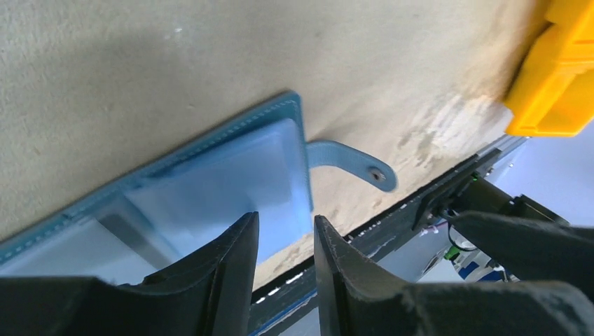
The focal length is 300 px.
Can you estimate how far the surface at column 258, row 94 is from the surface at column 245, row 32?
26 mm.
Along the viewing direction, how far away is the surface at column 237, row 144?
123 mm.
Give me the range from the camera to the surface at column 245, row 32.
108 mm.
